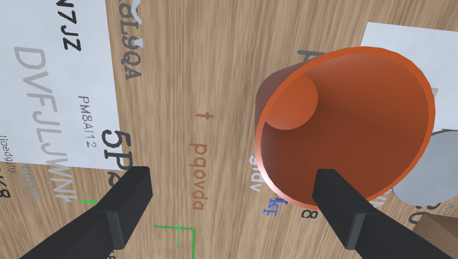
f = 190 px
Which is nearer to the fingers' tips: the cup or the coaster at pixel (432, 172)? Answer in JSON.
Answer:
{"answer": "cup"}
how much further does the gripper need to advance to be level with the spot at pixel (81, 181)
Give it in mm. Answer in JSON.
Answer:
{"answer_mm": 101}
Before grasping the spot at pixel (133, 116), does the gripper need to go left? Answer in JSON.
Answer:
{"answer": true}
